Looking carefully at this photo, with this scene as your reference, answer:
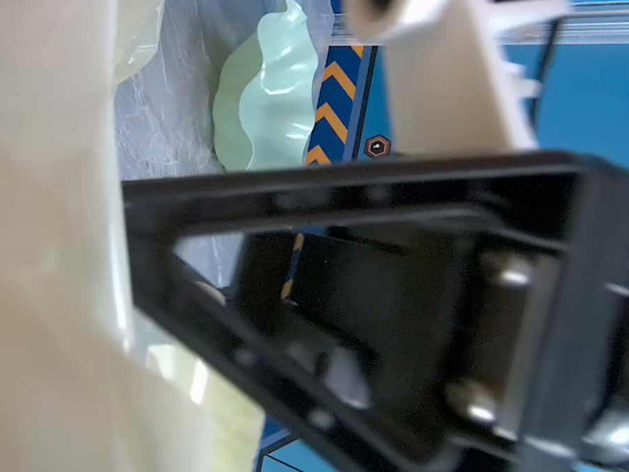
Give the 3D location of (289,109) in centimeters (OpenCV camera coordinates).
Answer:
(-3.5, -15.2, 61.4)

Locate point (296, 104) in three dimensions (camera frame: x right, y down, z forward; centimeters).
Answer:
(-2.5, -15.8, 61.3)

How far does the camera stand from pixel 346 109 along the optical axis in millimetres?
978

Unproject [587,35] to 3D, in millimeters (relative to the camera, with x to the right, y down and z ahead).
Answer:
(394, -293, 861)

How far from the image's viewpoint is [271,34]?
44.9cm

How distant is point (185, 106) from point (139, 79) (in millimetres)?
77

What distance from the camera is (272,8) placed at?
1.893 ft

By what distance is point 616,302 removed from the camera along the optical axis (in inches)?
4.11

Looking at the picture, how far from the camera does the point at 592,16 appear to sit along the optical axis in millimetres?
836

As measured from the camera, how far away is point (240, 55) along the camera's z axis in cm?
46.6

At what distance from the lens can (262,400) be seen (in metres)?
0.091

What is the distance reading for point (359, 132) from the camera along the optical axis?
3.168 ft

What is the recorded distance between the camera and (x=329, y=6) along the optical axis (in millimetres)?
812
